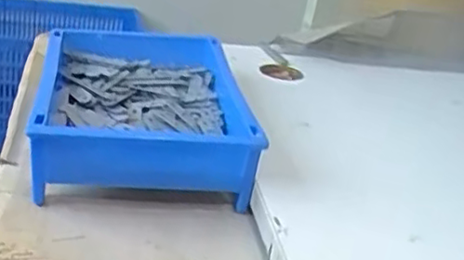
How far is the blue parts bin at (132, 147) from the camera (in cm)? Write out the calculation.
Edge pixels: (25, 132), (264, 132)
True size ≈ 26.8 cm
Size in pixels = 264 - 25 = 239 px
Focal length ≈ 630 px
Distance from the camera = focal length × true size / size in pixels = 630 × 26.8 / 239 = 70.6 cm
